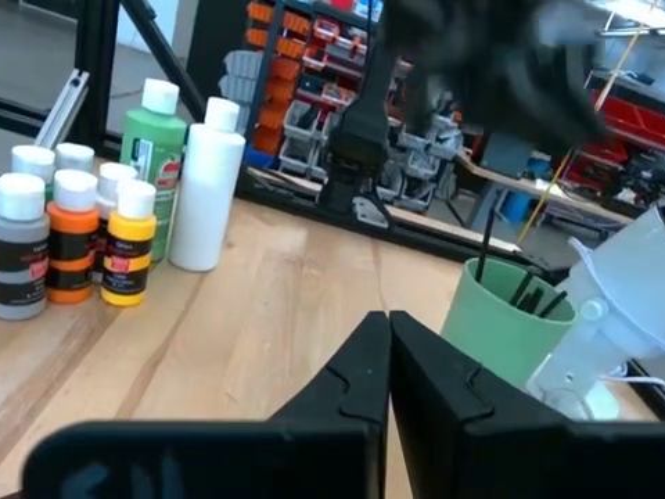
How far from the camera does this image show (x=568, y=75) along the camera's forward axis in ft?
0.993

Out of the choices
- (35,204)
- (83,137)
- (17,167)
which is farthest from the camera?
(83,137)

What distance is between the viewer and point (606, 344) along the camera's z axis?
38.4cm

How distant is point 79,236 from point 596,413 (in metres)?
0.473

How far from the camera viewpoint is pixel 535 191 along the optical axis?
6.882ft

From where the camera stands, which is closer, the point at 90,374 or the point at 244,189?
the point at 90,374

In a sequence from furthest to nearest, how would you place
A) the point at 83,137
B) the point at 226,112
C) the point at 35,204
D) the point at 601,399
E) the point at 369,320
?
1. the point at 83,137
2. the point at 601,399
3. the point at 226,112
4. the point at 35,204
5. the point at 369,320

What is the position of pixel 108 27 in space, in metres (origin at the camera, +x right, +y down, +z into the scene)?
(-0.279, -0.277, 0.566)

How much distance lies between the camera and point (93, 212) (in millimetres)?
335

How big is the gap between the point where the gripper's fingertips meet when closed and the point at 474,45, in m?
0.249

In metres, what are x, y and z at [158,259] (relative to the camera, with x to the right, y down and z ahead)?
(-0.168, 0.010, 0.439)

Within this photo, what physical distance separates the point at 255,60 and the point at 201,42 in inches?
47.90

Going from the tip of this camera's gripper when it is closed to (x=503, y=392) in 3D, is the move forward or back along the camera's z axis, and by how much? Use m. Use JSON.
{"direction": "back", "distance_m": 0.044}

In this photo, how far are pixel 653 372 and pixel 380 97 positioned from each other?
473 millimetres

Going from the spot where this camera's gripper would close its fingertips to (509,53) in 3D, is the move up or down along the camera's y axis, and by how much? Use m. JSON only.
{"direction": "up", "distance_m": 0.145}

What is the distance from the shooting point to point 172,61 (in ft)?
1.910

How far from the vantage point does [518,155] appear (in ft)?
6.896

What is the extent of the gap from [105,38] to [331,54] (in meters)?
1.707

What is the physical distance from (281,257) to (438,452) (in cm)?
47.3

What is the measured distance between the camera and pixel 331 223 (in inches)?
26.26

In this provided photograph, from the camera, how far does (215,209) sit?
0.422 metres

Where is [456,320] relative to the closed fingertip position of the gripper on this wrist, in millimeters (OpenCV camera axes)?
(79, 34, 223)

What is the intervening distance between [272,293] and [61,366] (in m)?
0.200

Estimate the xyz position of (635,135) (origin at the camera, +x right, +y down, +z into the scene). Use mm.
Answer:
(2527, -955, 3693)

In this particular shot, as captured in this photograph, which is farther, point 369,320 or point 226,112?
point 226,112

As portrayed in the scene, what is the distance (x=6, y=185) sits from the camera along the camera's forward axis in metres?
0.284
